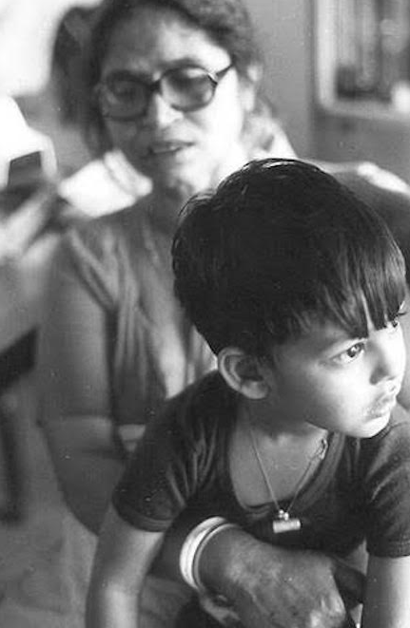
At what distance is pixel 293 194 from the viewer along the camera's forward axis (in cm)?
58

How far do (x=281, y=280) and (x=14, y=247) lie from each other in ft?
0.91

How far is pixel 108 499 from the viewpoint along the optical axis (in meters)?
0.71

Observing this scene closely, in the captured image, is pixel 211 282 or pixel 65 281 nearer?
pixel 211 282

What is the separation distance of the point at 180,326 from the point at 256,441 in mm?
98

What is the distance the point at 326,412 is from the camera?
24.3 inches

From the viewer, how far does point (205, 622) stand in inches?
28.2

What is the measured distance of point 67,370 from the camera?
2.41ft

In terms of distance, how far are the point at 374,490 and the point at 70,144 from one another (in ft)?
1.07

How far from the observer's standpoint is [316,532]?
672 mm

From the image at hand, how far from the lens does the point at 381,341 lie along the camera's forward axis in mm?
595

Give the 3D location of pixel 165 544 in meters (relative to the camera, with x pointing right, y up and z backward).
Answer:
(-0.03, -0.16, -0.69)

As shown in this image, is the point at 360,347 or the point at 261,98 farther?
the point at 261,98

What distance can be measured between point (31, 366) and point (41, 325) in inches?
1.3

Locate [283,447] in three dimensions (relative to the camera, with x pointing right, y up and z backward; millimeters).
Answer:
(53, -91, -664)

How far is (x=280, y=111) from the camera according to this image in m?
0.73

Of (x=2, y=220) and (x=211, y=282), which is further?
(x=2, y=220)

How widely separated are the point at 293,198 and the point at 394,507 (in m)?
0.22

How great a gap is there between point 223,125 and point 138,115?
57 mm

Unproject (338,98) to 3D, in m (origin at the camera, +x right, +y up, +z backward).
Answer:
(0.10, 0.17, -0.77)

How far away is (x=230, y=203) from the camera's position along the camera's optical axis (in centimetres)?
59
